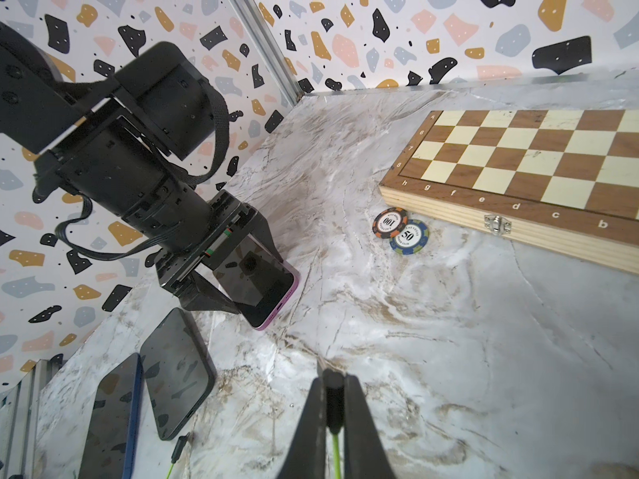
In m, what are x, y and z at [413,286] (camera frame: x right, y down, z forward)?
(0.087, 0.040, 0.242)

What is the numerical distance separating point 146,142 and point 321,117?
0.36 m

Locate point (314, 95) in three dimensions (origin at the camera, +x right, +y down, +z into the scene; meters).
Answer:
(-0.009, -0.304, 0.608)

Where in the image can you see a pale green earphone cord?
(336, 452)

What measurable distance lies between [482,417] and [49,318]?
0.69m

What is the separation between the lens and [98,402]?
36.1 cm

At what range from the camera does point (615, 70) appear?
274 mm

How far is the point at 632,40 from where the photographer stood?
255 mm

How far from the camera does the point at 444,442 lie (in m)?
0.17

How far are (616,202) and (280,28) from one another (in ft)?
2.03

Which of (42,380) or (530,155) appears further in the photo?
(42,380)

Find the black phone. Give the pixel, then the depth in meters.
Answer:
(175,371), 0.325 meters

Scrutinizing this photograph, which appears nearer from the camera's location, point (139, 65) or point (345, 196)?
point (139, 65)

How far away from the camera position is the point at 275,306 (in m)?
0.30

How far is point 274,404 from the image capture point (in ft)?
0.81

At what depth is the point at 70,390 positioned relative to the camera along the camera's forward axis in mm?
427

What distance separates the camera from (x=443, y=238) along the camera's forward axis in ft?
0.83

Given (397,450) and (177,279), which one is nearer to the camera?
(397,450)

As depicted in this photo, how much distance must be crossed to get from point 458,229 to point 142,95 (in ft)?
0.92
